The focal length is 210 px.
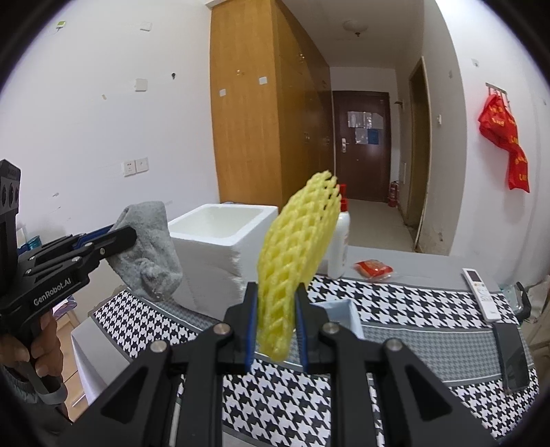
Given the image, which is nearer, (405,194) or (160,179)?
(160,179)

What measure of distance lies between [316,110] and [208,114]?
54.93 inches

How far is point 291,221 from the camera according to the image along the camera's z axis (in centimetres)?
12.2

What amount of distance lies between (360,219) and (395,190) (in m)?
1.122

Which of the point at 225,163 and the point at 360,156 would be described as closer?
the point at 225,163

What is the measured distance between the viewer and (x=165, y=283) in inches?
6.17

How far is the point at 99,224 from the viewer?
831 mm

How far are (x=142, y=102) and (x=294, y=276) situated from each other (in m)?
1.401

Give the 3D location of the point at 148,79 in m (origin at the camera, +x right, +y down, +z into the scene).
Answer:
(-0.798, -0.971, 0.868)

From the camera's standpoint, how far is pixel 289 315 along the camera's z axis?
10.4 cm

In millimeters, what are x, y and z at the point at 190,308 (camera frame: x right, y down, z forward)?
(-161, 143, 362)

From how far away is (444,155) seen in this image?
115.5 centimetres

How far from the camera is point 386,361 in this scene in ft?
0.190

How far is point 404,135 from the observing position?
2522 mm

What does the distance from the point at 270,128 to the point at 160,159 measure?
78.2 cm

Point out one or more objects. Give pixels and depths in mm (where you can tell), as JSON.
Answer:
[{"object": "table", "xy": [395, 303], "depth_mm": 344}, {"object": "remote", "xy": [480, 292]}, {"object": "dark phone", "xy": [512, 358]}, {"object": "foam box", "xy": [220, 248], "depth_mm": 268}, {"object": "red packet", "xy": [375, 266], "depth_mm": 425}, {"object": "yellow foam net sleeve", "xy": [296, 254]}]

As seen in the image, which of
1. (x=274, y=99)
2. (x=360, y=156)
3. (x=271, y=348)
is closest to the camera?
(x=271, y=348)

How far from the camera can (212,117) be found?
148.8 cm
